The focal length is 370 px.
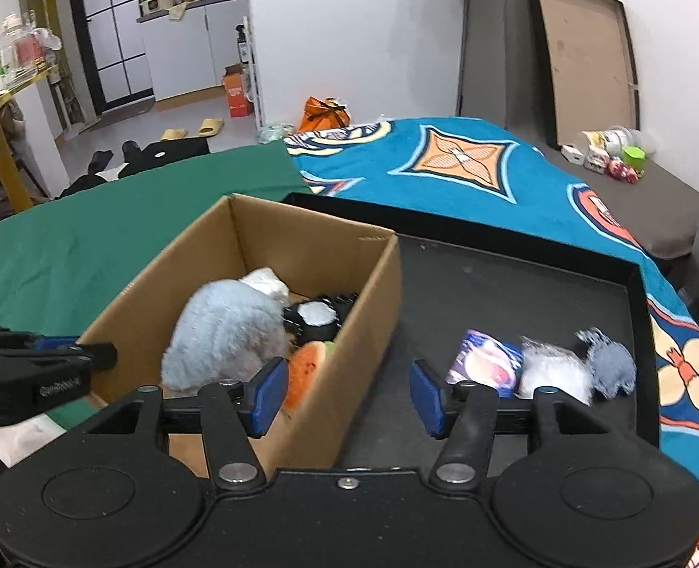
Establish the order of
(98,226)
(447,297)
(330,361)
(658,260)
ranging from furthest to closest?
(98,226) → (658,260) → (447,297) → (330,361)

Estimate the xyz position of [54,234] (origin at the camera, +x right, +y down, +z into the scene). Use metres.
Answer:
(-0.503, -0.082, 0.477)

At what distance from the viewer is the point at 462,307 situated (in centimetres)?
33.1

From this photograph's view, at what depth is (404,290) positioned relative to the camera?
1.153 ft

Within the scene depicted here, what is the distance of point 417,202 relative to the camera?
0.465 meters

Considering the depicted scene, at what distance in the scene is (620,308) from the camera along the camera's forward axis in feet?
1.015

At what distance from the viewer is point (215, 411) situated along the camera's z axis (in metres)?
0.078

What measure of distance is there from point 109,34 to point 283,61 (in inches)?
86.36

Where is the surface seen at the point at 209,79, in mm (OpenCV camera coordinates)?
(-1013, -1473, 2236)

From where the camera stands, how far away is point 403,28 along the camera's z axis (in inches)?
50.69

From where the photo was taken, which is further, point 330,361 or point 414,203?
point 414,203

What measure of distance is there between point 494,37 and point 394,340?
1.450 m

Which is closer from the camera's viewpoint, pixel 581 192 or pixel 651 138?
pixel 581 192

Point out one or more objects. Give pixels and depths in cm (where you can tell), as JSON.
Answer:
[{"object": "grey plush", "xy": [610, 366], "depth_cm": 24.8}, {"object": "black tray", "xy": [486, 287], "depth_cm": 34.4}, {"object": "blue patterned blanket", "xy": [462, 168], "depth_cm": 52.2}, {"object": "watermelon plush", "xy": [308, 376]}, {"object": "printed packet", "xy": [486, 361], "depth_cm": 26.4}]

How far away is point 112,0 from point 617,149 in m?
3.412

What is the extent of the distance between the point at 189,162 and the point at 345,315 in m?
0.473

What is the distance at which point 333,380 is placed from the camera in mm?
190

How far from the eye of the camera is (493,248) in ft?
1.219
